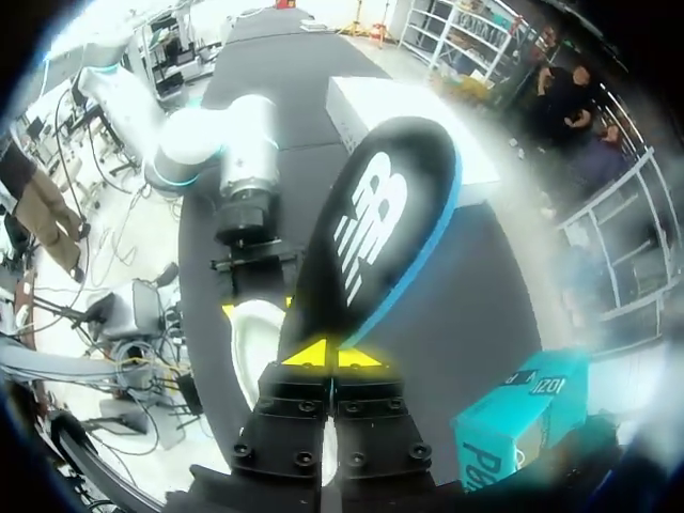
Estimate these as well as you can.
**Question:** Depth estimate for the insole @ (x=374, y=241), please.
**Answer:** About 9.6 cm

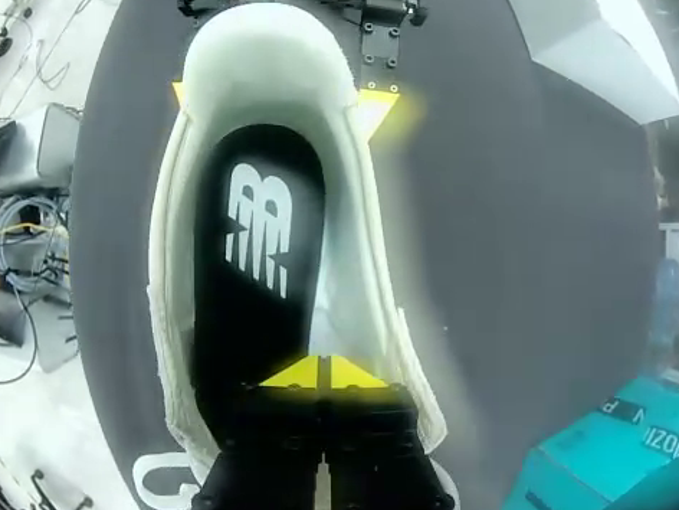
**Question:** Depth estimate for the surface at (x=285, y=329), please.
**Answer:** About 13.8 cm

